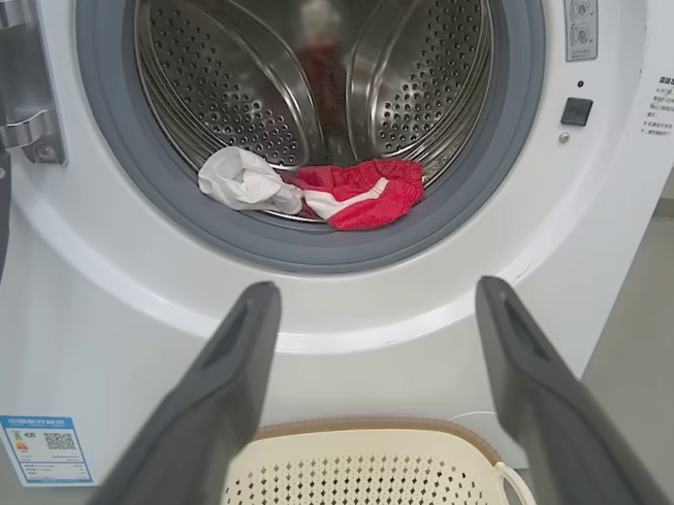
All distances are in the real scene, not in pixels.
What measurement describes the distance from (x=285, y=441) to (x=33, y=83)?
0.381 meters

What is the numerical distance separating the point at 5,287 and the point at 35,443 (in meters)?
0.187

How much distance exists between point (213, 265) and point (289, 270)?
0.068 metres

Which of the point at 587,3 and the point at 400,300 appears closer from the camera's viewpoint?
the point at 587,3

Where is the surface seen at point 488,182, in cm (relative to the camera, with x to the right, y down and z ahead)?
(13.1, -6.0, 41.9)

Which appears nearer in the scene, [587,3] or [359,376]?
[587,3]

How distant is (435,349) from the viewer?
0.495 metres

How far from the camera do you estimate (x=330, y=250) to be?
1.526 feet

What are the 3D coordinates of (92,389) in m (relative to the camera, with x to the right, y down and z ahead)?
(-0.222, 0.125, 0.486)

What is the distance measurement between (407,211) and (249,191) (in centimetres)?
14.7

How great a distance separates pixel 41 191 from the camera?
1.325 feet

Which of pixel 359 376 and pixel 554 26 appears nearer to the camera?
pixel 554 26

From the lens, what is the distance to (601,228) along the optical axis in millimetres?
418

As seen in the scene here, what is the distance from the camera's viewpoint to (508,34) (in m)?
0.364

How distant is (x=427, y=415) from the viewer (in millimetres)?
547

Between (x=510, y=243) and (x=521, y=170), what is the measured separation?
71 mm

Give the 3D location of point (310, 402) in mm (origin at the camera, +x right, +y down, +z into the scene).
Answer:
(-26, 158, 537)

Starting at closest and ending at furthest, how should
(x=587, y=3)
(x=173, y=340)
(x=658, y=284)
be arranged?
(x=587, y=3) < (x=173, y=340) < (x=658, y=284)

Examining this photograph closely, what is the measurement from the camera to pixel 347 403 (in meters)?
0.539

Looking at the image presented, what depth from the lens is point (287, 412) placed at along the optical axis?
0.544 meters

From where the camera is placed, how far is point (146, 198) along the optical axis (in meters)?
0.426

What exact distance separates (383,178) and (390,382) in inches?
8.40

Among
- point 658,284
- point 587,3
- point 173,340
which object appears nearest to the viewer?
point 587,3
